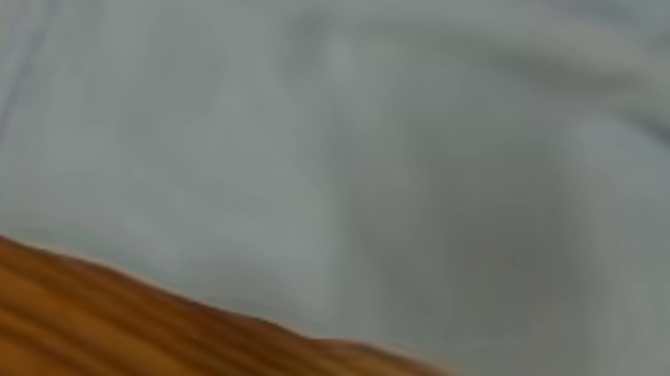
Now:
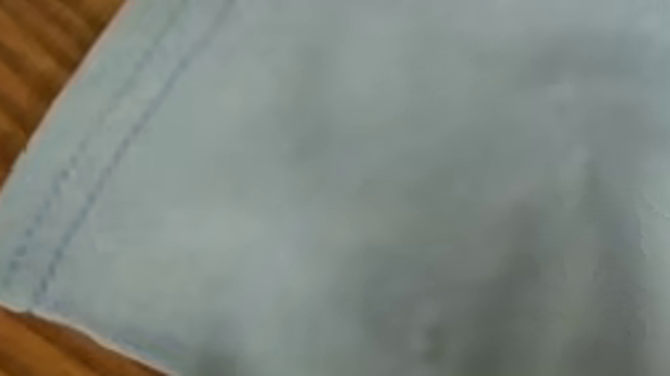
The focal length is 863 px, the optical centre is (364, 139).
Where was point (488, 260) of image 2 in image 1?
[279, 149]
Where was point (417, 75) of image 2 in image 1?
[202, 22]
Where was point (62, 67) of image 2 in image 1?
out of view
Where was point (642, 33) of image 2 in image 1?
out of view
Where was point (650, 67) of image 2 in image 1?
out of view
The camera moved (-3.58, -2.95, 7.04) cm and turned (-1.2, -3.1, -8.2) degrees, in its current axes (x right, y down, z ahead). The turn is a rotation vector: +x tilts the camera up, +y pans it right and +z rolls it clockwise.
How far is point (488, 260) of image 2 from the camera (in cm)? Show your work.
Match in image 1: (279, 149)
Lens distortion: small
With the camera's turn undone = (279, 149) rotated by (1.2, 3.1, 8.2) degrees = (327, 122)
Disparity in x = 327 - 488 = -161 px
Pixels from centre = 327 - 364 = -37 px
Depth = (focal length * move right - pixels from centre * move ahead) / disparity = (863 * (-3.58) - (-37) * 7.04) / (-161) = (-3089.54 - (-260.48)) / (-161) = -2829.06 / (-161) = 17.6 cm
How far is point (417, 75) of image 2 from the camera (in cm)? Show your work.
Match in image 1: (202, 22)
Lens distortion: small
With the camera's turn undone = (202, 22) rotated by (1.2, 3.1, 8.2) degrees = (269, -14)
Disparity in x = 269 - 417 = -148 px
Pixels from centre = 269 - 364 = -95 px
Depth = (focal length * move right - pixels from centre * move ahead) / disparity = (863 * (-3.58) - (-95) * 7.04) / (-148) = (-3089.54 - (-668.8)) / (-148) = -2420.74 / (-148) = 16.4 cm
